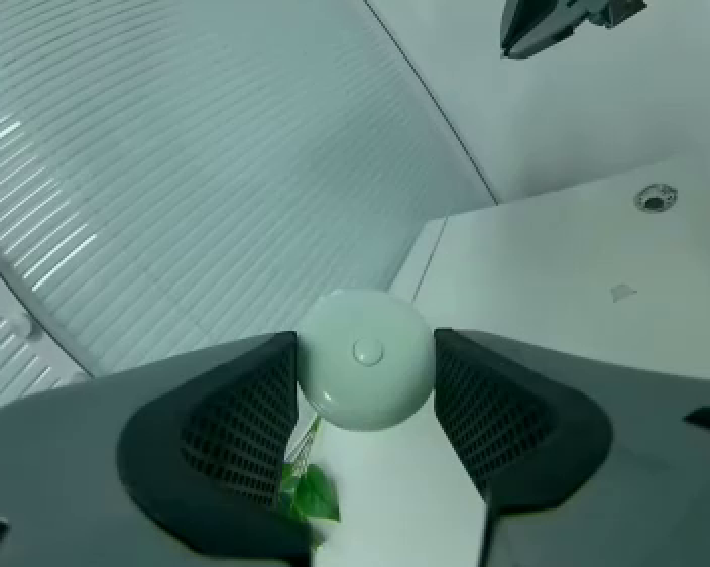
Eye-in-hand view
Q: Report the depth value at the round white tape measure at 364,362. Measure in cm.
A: 10.9 cm, roughly.
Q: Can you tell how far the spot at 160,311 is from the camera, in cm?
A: It's about 46.2 cm away.
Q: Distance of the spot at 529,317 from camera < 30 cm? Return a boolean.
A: False
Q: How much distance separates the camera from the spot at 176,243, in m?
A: I'd say 0.470 m.
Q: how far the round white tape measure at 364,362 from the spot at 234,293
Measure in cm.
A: About 48.2 cm, straight-line.
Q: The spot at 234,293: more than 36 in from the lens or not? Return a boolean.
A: False
